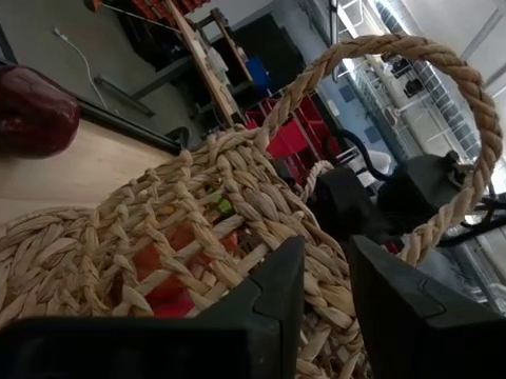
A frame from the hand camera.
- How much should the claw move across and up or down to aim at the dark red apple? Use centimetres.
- The offset is 23.0 cm to the left and 2.5 cm up.
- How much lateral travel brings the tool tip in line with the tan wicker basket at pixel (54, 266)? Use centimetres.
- About 20.3 cm to the left, I think.
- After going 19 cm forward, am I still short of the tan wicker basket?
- nope
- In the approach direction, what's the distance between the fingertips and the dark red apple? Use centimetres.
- 17.2 cm more.
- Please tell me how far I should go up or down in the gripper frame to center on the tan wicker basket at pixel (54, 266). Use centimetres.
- The up/down move of the end effector in its own frame that lines it up with the tan wicker basket at pixel (54, 266) is 9.0 cm down.
